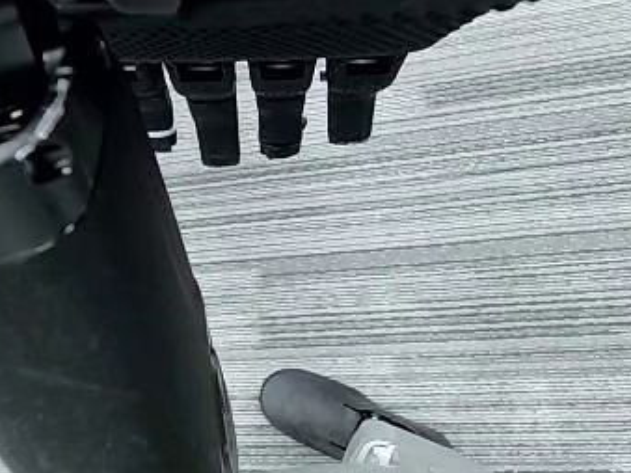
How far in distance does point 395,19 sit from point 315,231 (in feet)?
1.956

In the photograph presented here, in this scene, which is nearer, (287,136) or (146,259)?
(146,259)

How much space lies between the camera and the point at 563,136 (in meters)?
0.666

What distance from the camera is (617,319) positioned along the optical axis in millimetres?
624

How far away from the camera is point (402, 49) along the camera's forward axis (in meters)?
0.085

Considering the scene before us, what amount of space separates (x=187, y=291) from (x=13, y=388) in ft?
0.094

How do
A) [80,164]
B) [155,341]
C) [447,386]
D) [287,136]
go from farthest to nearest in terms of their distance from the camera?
[447,386]
[287,136]
[155,341]
[80,164]

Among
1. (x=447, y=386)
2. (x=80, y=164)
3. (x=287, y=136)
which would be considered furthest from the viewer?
(x=447, y=386)

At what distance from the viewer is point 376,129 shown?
691mm

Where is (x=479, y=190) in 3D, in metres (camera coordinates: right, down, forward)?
(0.177, -0.052, 0.662)

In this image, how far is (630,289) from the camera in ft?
2.065

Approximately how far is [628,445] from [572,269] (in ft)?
0.553

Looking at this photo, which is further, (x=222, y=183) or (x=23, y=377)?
(x=222, y=183)

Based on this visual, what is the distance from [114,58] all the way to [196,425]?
6.3 cm

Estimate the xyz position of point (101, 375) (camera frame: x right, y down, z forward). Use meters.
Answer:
(-0.031, 0.020, 0.079)

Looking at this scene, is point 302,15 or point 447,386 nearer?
point 302,15

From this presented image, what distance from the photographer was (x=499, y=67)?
0.694 meters

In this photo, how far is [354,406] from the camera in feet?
1.876

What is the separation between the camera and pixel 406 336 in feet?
2.083

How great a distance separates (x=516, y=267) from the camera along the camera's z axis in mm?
641

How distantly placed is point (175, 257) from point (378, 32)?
4.4 centimetres

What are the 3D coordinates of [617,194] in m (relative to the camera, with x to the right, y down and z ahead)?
(0.308, -0.046, 0.649)

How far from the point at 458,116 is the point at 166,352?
646 mm
